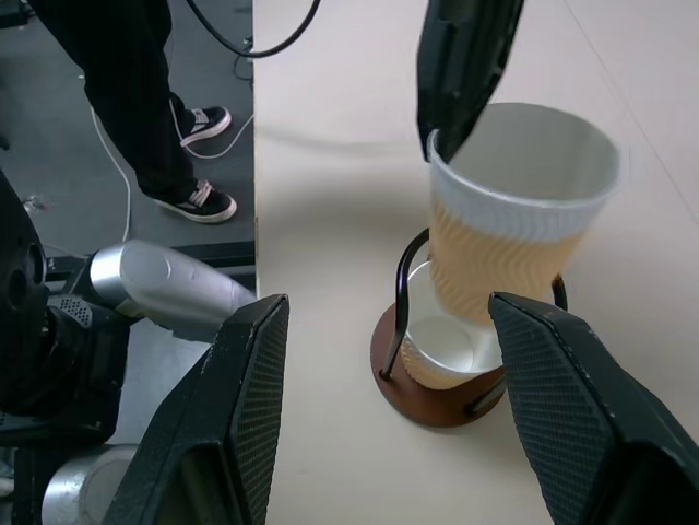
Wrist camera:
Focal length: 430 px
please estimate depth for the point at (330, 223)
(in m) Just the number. 0.386
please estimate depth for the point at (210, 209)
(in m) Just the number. 1.209
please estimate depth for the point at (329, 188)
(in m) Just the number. 0.405
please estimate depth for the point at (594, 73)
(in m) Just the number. 0.483
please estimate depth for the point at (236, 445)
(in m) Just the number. 0.060
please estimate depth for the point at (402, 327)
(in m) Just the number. 0.222
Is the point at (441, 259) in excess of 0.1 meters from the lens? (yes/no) yes
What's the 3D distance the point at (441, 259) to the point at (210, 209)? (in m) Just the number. 1.113
